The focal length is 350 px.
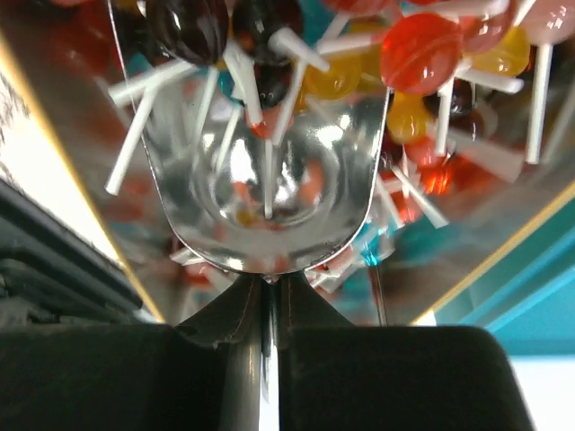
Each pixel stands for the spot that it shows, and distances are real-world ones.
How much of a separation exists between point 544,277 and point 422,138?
61mm

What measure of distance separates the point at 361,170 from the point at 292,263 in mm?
39

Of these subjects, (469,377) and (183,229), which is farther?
(183,229)

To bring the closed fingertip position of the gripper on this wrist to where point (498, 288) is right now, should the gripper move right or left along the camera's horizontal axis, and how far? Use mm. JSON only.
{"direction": "right", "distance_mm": 87}

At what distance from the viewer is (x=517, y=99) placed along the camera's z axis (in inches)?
4.01

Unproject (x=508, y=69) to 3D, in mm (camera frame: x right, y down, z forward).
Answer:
(54, -37, 86)

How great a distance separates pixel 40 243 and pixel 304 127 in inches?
6.83

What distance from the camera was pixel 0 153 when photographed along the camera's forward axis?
0.139 m

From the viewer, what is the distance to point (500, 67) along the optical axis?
0.086 m

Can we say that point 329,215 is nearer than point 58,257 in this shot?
Yes

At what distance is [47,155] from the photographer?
5.52 inches

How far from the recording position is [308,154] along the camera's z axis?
11.9 centimetres

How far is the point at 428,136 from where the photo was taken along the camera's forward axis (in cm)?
11.1

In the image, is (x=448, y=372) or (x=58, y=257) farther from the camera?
(x=58, y=257)

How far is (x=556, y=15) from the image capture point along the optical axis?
0.266ft

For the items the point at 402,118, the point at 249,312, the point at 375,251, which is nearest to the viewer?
the point at 249,312

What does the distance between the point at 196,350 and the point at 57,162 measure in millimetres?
138

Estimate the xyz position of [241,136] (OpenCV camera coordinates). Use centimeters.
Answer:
(-1.6, -2.7, 11.5)

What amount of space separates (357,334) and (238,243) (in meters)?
0.095

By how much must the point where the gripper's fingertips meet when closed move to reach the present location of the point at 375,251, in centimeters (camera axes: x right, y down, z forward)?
(4.8, -0.3, 2.4)

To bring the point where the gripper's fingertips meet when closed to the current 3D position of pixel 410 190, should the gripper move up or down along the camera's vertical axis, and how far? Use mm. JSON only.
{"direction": "up", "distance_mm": 30}

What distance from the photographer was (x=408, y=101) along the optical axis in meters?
0.104

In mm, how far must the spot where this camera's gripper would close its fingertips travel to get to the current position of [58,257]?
146

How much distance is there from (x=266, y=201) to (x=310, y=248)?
2.3cm

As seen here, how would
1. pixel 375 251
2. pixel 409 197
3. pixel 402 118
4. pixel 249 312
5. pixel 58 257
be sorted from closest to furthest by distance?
pixel 249 312 → pixel 402 118 → pixel 409 197 → pixel 375 251 → pixel 58 257

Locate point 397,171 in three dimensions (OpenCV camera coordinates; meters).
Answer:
(0.040, -0.017, 0.130)

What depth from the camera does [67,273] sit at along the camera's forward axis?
0.742 feet
